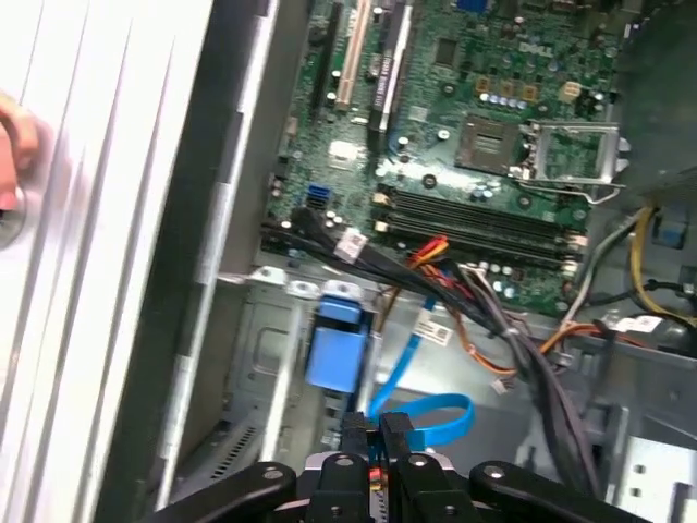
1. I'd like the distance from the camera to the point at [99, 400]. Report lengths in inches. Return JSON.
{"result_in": 14.1}
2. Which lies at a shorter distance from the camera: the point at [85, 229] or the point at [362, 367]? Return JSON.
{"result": "point at [362, 367]"}
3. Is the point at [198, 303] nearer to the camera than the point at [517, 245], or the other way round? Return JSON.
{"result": "point at [198, 303]"}
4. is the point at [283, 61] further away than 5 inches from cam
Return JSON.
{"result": true}
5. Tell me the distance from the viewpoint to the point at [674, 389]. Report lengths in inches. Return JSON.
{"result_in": 8.3}
